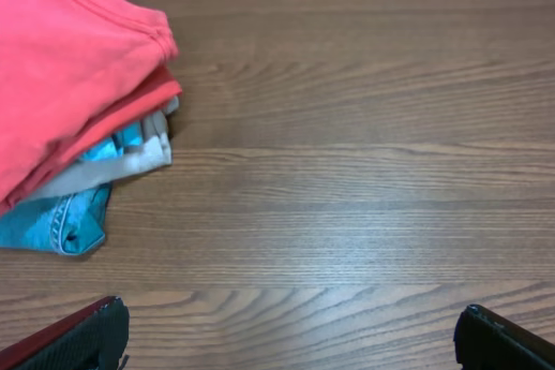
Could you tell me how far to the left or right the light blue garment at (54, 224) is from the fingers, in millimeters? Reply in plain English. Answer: The lateral offset of the light blue garment at (54, 224) from the gripper fingertips is 232 millimeters to the left.
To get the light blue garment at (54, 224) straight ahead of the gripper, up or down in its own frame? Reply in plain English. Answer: For pointing at the light blue garment at (54, 224), the required vertical shift in the gripper's frame is down.
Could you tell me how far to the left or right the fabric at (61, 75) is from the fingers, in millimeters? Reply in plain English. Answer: The lateral offset of the fabric at (61, 75) from the gripper fingertips is 187 millimeters to the left.
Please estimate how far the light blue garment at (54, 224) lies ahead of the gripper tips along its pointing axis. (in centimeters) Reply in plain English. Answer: Along the tool axis, the light blue garment at (54, 224) sits beyond the tool tip by 21.4 centimeters.
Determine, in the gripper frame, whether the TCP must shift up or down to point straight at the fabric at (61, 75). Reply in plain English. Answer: For pointing at the fabric at (61, 75), the required vertical shift in the end effector's frame is up.
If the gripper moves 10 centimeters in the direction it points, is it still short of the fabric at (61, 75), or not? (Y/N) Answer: Y
